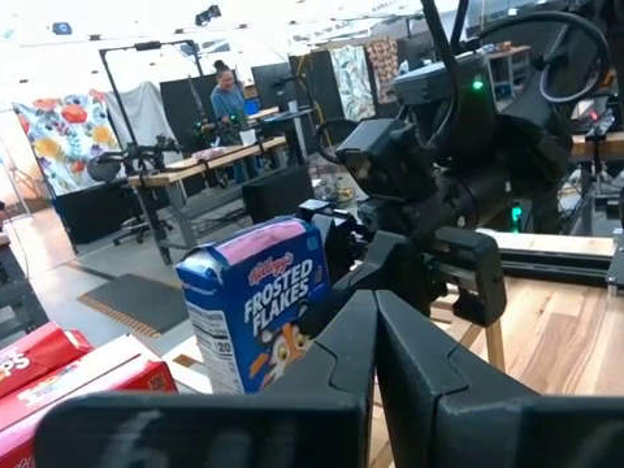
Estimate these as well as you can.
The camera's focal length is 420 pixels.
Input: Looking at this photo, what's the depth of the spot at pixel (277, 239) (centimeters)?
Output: ~23.1 centimeters
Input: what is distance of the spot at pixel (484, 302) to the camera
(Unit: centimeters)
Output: ~22.9 centimeters
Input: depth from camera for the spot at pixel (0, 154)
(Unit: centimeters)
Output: ~492.3 centimeters
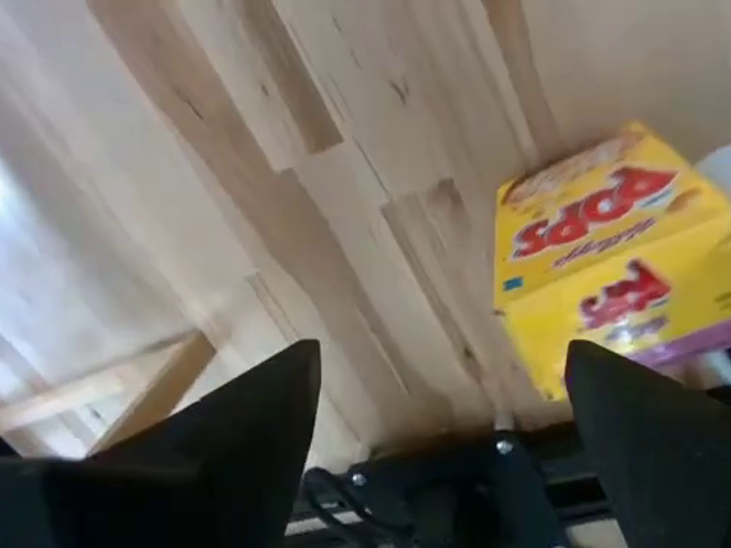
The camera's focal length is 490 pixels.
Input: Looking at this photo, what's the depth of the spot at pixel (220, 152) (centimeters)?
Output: ~28.0 centimeters
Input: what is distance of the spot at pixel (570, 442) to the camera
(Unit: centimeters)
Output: ~29.9 centimeters
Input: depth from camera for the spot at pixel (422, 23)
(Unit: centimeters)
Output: ~22.7 centimeters
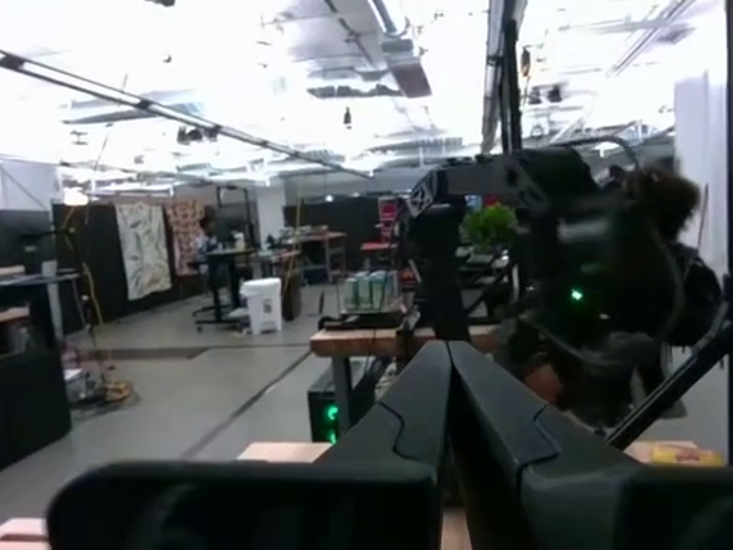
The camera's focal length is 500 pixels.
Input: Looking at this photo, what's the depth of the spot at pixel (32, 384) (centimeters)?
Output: ~330.4 centimeters
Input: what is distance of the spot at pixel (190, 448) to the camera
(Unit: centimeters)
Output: ~305.6 centimeters
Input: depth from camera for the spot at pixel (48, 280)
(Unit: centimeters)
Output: ~383.4 centimeters
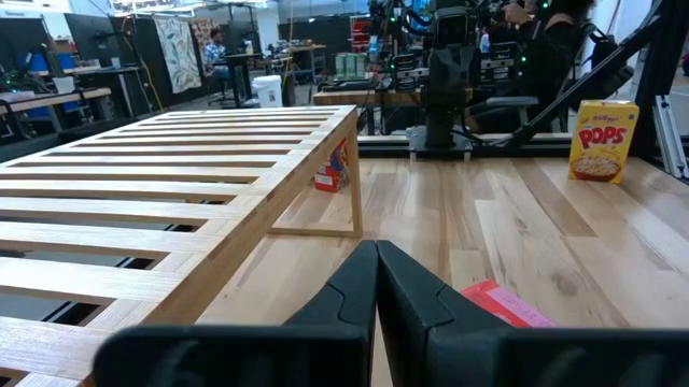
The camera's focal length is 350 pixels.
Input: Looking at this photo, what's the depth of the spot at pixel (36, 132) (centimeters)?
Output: ~327.5 centimeters
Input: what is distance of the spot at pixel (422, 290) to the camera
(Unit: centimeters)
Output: ~7.1 centimeters
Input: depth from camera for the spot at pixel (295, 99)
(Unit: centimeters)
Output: ~618.4 centimeters
